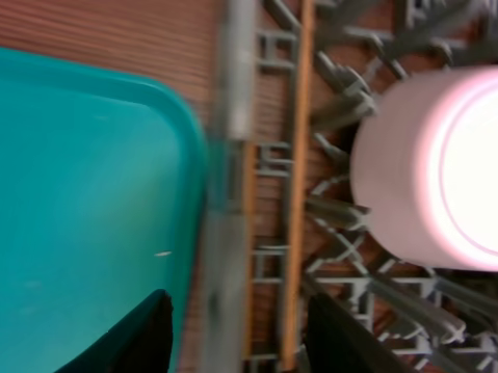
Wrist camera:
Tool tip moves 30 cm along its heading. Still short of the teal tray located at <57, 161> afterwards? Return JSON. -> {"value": false}
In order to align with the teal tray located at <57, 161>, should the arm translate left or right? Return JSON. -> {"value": "left"}
